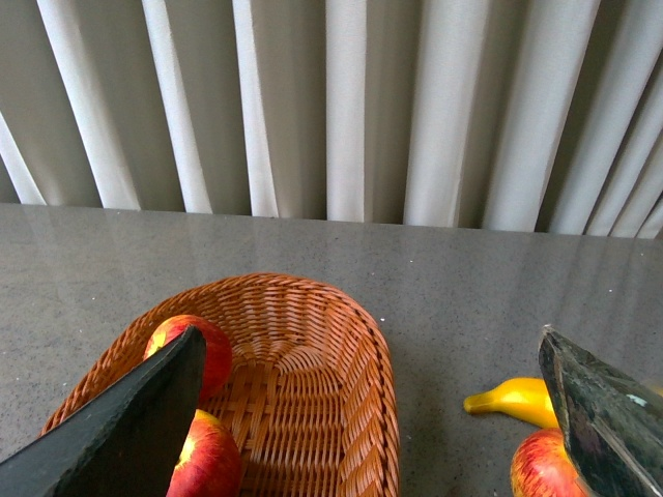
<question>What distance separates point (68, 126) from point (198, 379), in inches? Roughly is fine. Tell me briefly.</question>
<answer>I get 30 inches.</answer>
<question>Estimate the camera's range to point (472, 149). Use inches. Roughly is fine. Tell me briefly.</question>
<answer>About 25 inches from the camera.</answer>
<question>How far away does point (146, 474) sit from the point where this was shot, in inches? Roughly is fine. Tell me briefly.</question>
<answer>3 inches or so.</answer>
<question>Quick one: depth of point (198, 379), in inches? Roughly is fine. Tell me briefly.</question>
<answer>4 inches from the camera.</answer>
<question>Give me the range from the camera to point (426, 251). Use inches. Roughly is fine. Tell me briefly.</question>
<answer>Somewhere near 25 inches.</answer>
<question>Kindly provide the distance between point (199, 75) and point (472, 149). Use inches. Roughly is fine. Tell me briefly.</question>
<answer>Approximately 17 inches.</answer>
